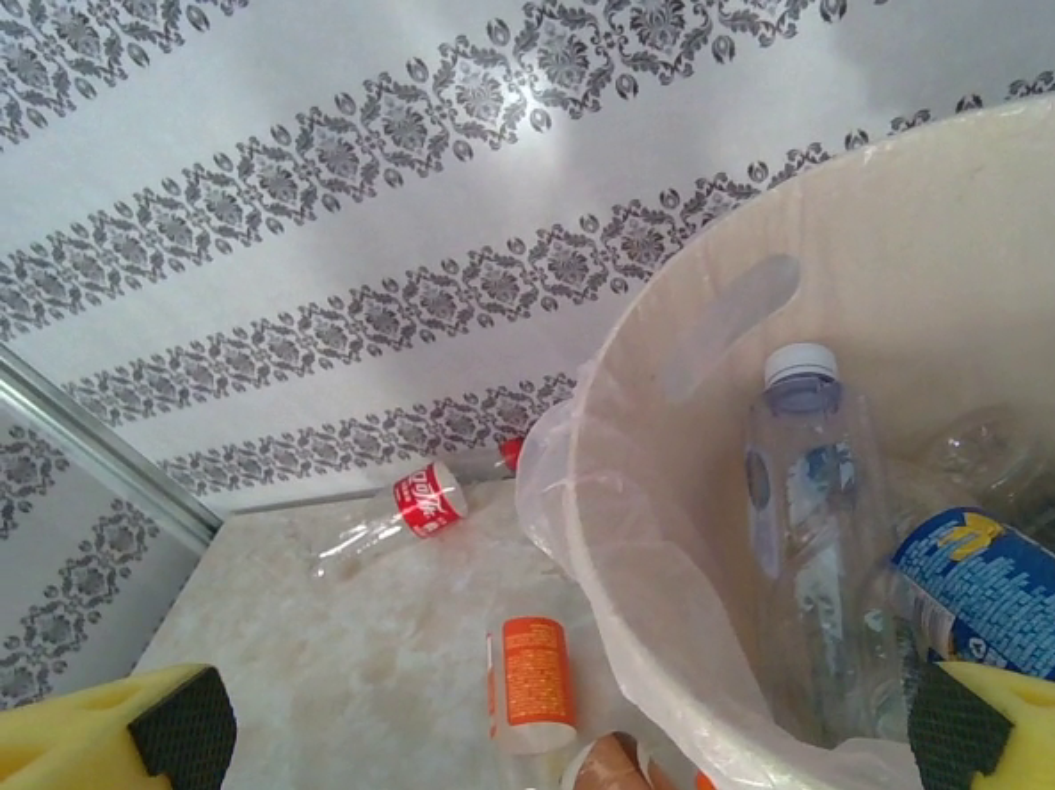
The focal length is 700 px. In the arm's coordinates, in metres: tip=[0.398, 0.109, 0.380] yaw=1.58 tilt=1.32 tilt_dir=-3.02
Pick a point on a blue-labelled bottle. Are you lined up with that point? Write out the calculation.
Blue-labelled bottle: pixel (997, 577)
Spot straight below the gripper: below the picture
Error right in the picture ≈ 0.090 m
Error up in the picture ≈ 0.104 m
Picture right, in the arm's axes = (cos(yaw), sin(yaw)) = (cos(1.58), sin(1.58)) = (-0.009, 1.000)
Picture up, in the arm's axes = (-sin(yaw), cos(yaw)) = (-1.000, -0.009)
Move = error right · picture right + error up · picture up = 0.090 · (-0.009, 1.000) + 0.104 · (-1.000, -0.009) = (-0.105, 0.089) m
New position = tip + move = (0.398, 0.109) + (-0.105, 0.089) = (0.293, 0.198) m
Length of the move = √((-0.105)² + 0.089²) = 0.138 m
Lined up (within 0.02 m)? 0.138 ≥ 0.02, so no
